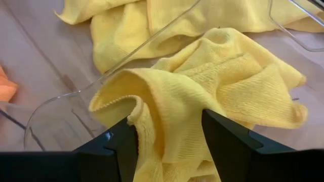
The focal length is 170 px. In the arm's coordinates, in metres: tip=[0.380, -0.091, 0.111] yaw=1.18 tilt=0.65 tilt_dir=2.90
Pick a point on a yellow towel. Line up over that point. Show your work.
Yellow towel: at (222, 96)
Going straight down, the gripper lands at: (177, 119)
Error right in the picture ≈ 0.038 m
Error up in the picture ≈ 0.021 m
Picture right, in the arm's axes = (cos(yaw), sin(yaw)) = (cos(1.18), sin(1.18)) = (0.381, 0.925)
Picture up, in the arm's axes = (-sin(yaw), cos(yaw)) = (-0.925, 0.381)
Move = error right × picture right + error up × picture up = 0.038 × (0.381, 0.925) + 0.021 × (-0.925, 0.381) = (-0.005, 0.043) m
Goal = tip + move = (0.380, -0.091) + (-0.005, 0.043) = (0.375, -0.048) m
Distance to move = √((-0.005)² + 0.043²) = 0.043 m
Lined up to begin with (within 0.02 m)? 0.043 ≥ 0.02, so no
